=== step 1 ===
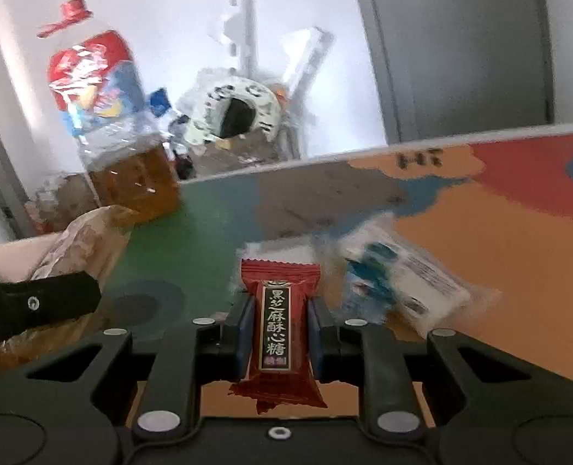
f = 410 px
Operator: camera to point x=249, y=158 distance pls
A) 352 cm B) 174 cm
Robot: B) 174 cm
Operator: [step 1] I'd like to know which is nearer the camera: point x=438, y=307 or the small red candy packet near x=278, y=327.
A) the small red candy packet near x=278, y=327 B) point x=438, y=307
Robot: A) the small red candy packet near x=278, y=327
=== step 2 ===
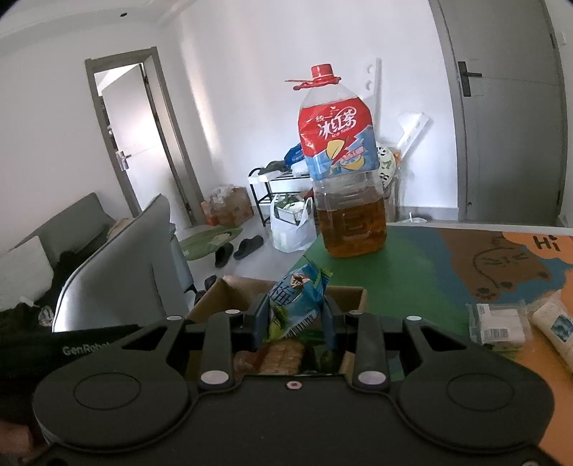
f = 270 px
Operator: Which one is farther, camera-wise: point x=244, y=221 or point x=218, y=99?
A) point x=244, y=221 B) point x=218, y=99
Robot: A) point x=244, y=221
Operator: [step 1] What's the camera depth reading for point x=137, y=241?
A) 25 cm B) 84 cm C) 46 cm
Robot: C) 46 cm
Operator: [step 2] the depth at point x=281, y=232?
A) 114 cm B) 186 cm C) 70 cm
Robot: B) 186 cm
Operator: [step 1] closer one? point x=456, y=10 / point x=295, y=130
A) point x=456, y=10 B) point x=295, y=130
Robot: A) point x=456, y=10
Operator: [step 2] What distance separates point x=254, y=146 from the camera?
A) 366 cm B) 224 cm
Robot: B) 224 cm
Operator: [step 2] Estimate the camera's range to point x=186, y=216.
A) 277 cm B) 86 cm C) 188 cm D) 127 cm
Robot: A) 277 cm
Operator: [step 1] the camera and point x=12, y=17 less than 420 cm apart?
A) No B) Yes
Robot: B) Yes
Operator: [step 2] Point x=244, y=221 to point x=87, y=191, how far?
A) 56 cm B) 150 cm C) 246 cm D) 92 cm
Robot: B) 150 cm
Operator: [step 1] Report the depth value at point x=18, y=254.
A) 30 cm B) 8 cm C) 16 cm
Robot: A) 30 cm
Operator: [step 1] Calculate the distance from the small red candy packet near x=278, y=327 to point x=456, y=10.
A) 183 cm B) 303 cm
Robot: A) 183 cm
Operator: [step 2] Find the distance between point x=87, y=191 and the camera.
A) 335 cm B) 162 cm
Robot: B) 162 cm
